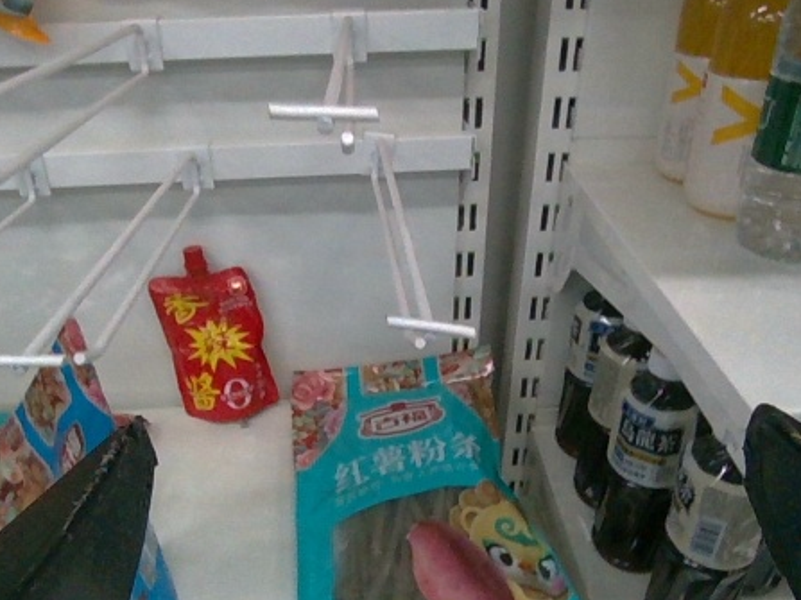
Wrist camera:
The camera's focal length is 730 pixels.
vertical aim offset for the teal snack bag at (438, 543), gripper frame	down: 13.3 inches
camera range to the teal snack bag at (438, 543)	19.9 inches
